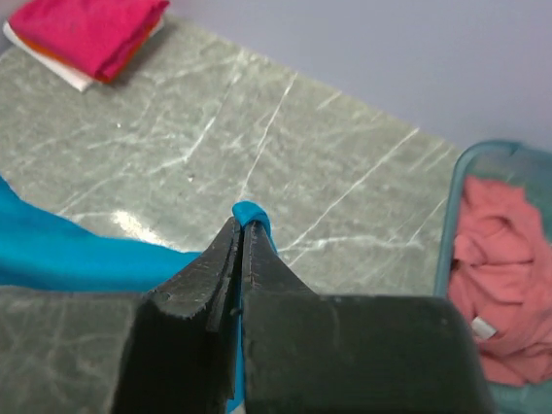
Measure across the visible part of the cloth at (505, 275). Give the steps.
Physical size ≈ 26.3 cm
Edge pixels: (505, 184), (505, 383)
Apparent size = 383 - 184 = 199 px
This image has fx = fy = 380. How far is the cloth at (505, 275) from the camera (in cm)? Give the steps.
Depth = focal length * physical size / apparent size = 380 * 26.3 / 199 = 50.2 cm
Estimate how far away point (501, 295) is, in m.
0.462
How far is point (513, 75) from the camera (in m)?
0.496
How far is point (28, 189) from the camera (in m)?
0.631
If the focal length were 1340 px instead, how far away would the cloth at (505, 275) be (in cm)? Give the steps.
Depth = focal length * physical size / apparent size = 1340 * 26.3 / 199 = 177.1 cm
